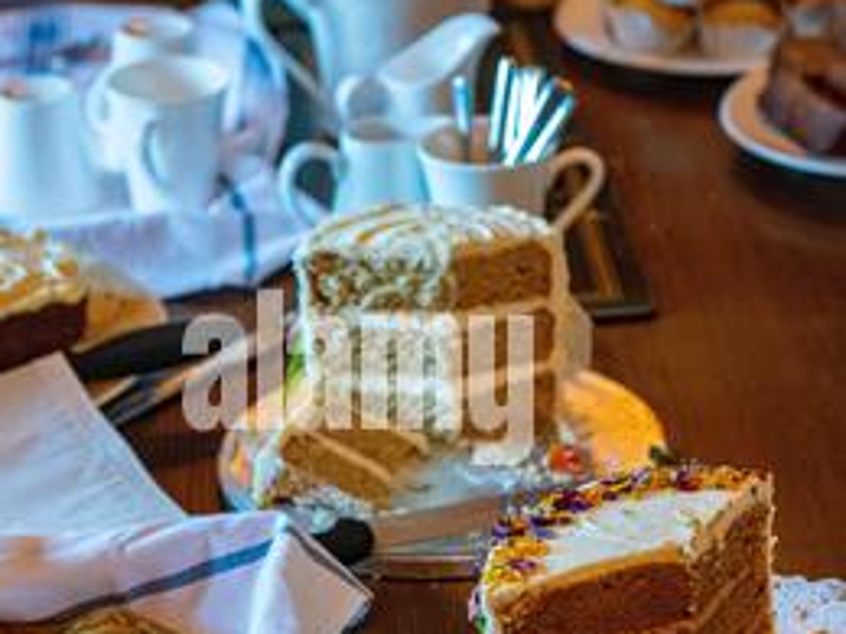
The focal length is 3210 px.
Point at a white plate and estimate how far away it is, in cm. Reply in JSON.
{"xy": [606, 50], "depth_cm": 264.0}
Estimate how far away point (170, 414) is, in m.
2.163
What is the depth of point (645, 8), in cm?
261.9
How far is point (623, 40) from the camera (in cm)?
264.5
